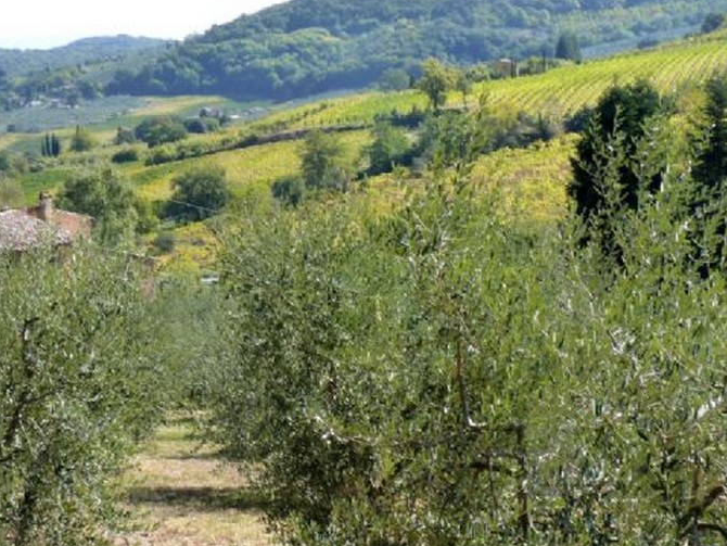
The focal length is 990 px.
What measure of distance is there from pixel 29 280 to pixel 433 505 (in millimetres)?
7483

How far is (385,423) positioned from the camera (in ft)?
22.8

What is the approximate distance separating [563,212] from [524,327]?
404 cm

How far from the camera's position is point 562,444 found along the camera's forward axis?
629 cm

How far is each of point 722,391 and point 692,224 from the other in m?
2.39

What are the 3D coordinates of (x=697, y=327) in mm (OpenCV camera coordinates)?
(2121, 344, 6367)

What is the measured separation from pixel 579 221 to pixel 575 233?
20.0 inches

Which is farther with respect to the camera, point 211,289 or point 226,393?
point 211,289

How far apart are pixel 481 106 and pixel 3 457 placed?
5.57m

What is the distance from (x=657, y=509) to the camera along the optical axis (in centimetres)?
590

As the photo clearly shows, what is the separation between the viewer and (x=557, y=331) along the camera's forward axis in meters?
6.86

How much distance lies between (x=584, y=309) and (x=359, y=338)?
3.11 meters

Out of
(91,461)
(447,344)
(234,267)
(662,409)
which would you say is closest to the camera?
(662,409)

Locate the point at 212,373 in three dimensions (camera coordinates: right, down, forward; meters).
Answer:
(-3.87, 2.58, 25.16)

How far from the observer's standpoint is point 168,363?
88.4 ft

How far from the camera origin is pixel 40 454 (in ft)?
31.2

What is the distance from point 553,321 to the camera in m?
7.14

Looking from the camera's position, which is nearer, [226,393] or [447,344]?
[447,344]

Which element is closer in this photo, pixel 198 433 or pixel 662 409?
pixel 662 409

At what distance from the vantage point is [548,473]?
643 centimetres

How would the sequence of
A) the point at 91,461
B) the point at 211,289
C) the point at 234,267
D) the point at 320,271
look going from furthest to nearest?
1. the point at 211,289
2. the point at 234,267
3. the point at 320,271
4. the point at 91,461

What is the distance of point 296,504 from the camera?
13.3 m

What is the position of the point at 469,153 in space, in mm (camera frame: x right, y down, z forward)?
(854, -966, 7986)
